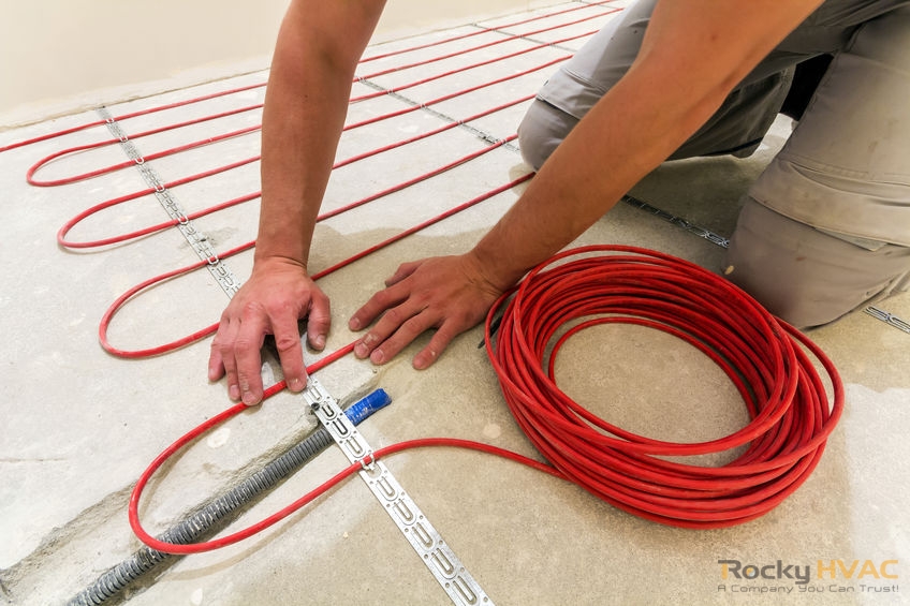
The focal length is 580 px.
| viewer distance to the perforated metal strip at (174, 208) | 35.4 in |
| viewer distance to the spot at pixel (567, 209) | 22.0 in |
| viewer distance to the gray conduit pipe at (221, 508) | 20.7 in |
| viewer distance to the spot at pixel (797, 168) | 26.6 in |
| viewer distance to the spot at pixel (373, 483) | 22.0 in |
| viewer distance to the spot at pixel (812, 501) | 21.9 in |
